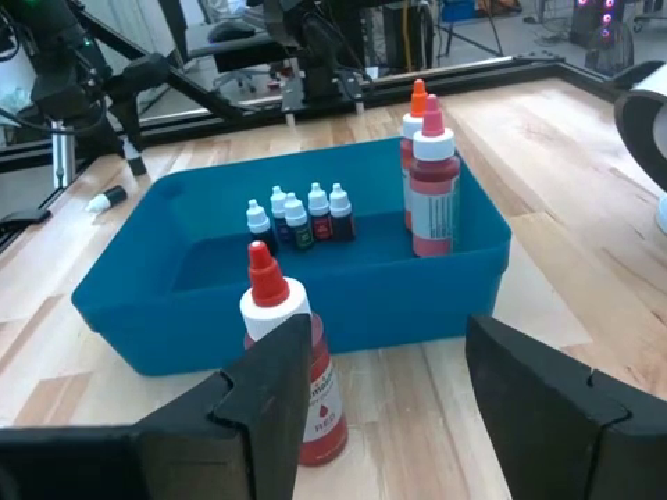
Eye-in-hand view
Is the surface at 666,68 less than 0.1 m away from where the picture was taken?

no

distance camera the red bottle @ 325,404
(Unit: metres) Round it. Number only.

0.21

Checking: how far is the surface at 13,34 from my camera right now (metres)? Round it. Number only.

0.49

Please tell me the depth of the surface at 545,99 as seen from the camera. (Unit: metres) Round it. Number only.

0.62

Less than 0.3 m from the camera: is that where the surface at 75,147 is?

no

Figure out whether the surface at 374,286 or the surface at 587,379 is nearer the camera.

surface at 587,379

